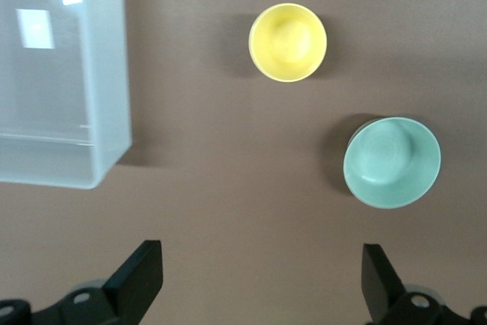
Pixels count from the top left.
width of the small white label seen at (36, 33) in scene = 3.7 cm
